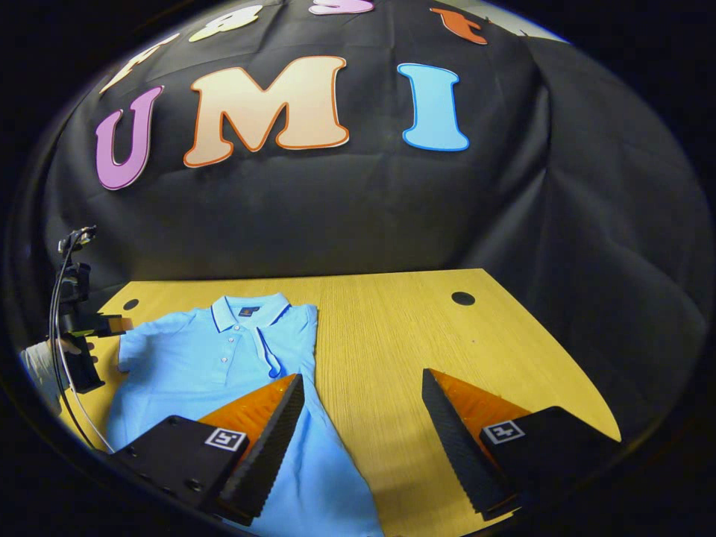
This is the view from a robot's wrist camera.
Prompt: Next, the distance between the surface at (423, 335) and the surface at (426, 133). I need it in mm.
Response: 482 millimetres

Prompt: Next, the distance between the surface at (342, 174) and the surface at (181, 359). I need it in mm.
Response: 511 millimetres

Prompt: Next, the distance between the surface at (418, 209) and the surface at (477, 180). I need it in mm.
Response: 186 millimetres

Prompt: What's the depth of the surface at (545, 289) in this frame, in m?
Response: 0.625 metres

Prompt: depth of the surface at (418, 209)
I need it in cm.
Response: 53.0 centimetres

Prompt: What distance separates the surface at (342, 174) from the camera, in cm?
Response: 46.7 centimetres

